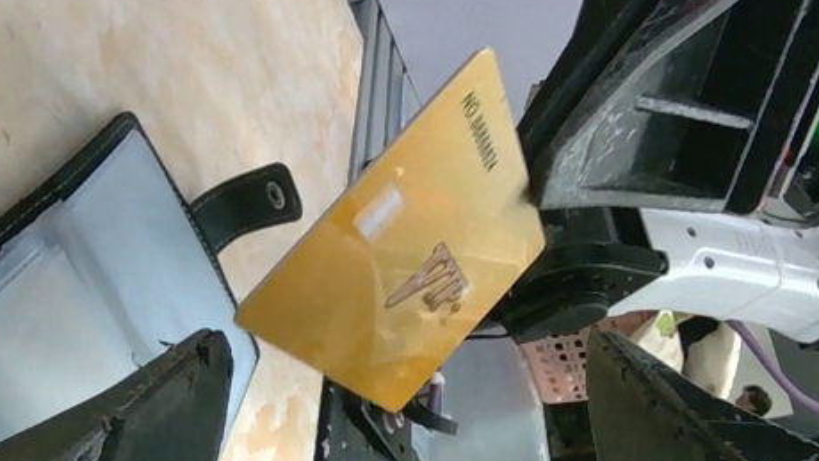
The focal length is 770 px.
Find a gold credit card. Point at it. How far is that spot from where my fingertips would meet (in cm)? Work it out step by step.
Where the fingertips would meet: at (404, 344), depth ≈ 14.9 cm
Gold credit card: at (426, 242), depth ≈ 13.2 cm
Ahead = object depth - fingertip depth = 13.2 - 14.9 = -1.7 cm
Right of the fingertips ≈ 0.4 cm
Down from the fingertips ≈ -1.9 cm
Total distance = √(ahead² + right² + down²) = √((-1.7)² + 0.4² + (-1.9)²) = 2.6 cm
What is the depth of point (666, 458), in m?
0.101
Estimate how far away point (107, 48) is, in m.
0.253
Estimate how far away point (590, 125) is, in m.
0.157
